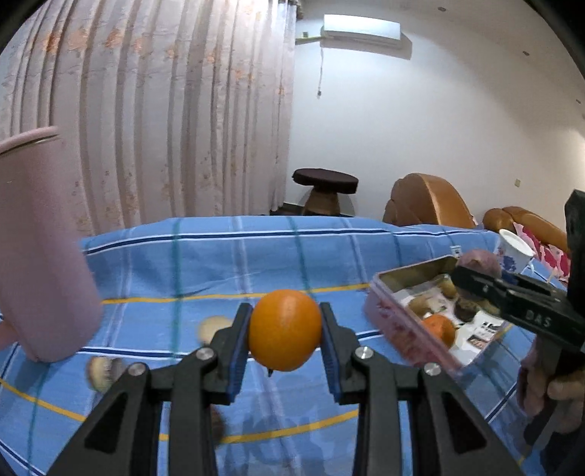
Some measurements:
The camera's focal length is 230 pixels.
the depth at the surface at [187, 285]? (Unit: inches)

9.7 in

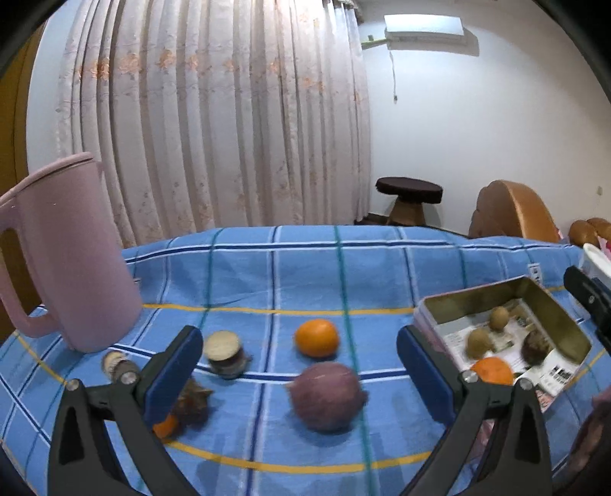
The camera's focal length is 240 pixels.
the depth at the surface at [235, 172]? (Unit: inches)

40.6 in

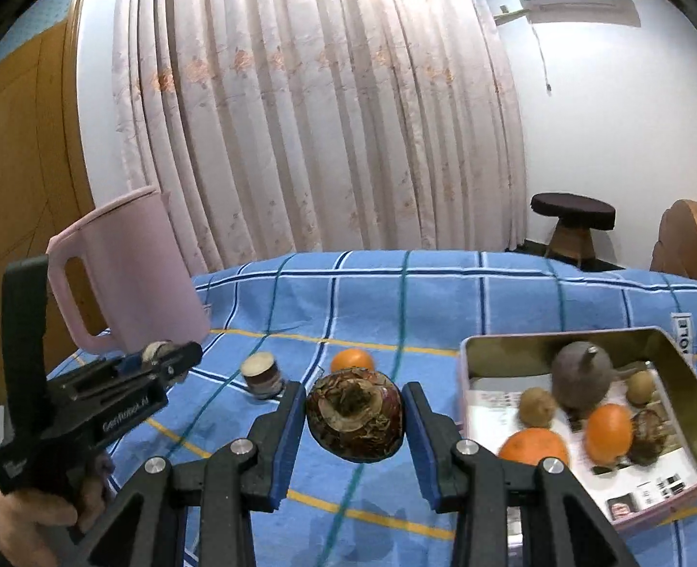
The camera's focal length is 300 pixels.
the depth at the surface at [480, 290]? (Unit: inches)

10.1 in

